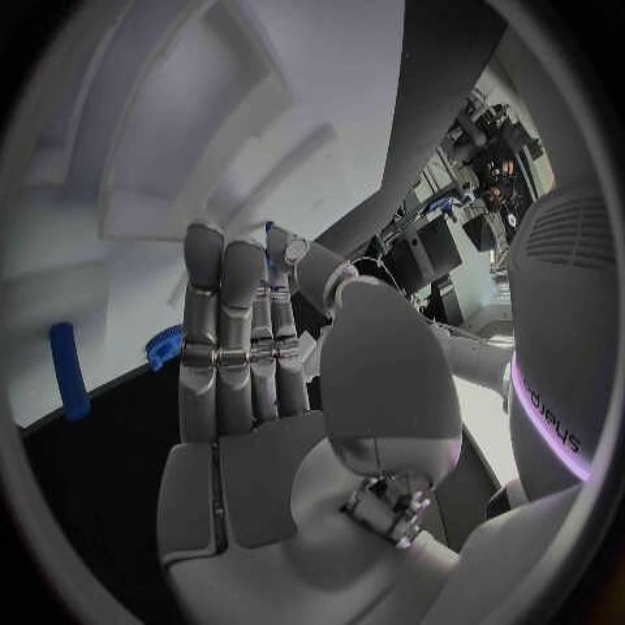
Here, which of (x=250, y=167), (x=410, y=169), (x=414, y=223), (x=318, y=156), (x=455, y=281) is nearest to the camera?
(x=250, y=167)

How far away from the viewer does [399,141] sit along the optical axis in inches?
5.04

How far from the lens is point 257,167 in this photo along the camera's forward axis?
0.259 ft

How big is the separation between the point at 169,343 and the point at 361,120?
0.27m

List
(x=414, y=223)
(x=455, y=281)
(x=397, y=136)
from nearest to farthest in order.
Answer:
1. (x=397, y=136)
2. (x=414, y=223)
3. (x=455, y=281)

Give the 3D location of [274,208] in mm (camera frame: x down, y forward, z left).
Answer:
(-61, 121, 25)

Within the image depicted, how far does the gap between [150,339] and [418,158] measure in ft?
1.30

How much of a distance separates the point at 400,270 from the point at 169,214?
4.313 ft

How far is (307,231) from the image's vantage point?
0.660 feet

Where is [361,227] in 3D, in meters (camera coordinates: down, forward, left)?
(-0.152, 0.367, -0.121)

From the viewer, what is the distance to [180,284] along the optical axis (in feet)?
0.41

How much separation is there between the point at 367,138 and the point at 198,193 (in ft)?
0.39

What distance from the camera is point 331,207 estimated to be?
18.1 cm

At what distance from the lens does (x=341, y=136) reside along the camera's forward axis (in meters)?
0.09

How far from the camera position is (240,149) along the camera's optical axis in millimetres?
63

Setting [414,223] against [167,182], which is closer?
[167,182]

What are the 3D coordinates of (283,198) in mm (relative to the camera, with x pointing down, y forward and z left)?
(-66, 117, 18)

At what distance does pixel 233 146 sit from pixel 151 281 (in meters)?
0.10

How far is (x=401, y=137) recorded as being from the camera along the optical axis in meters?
0.12

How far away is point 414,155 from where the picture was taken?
0.17m

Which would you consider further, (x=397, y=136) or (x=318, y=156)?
(x=397, y=136)

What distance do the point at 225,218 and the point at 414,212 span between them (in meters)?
1.12

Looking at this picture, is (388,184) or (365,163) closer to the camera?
(365,163)
